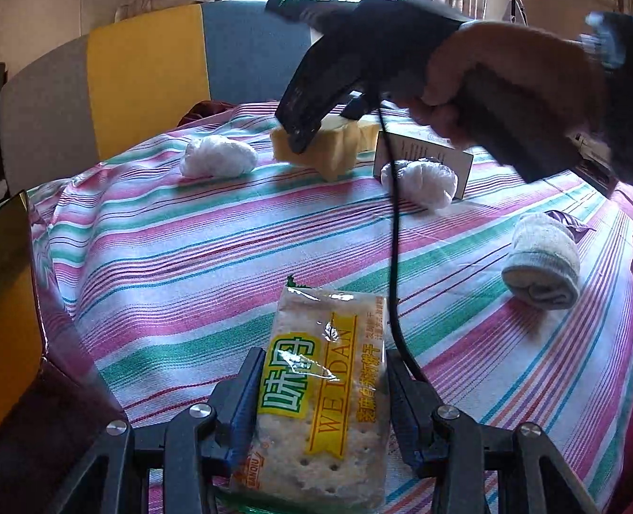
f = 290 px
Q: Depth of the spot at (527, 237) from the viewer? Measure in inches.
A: 6.1
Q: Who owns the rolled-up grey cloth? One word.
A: Unknown
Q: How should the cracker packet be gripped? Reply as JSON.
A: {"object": "cracker packet", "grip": "gently by both sides", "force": "low", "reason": "crackers break easily"}
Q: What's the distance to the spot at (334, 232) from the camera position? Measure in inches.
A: 8.0
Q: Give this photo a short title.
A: Grippers at work over a striped cloth
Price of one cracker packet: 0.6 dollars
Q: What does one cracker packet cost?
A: One cracker packet costs 0.6 dollars.
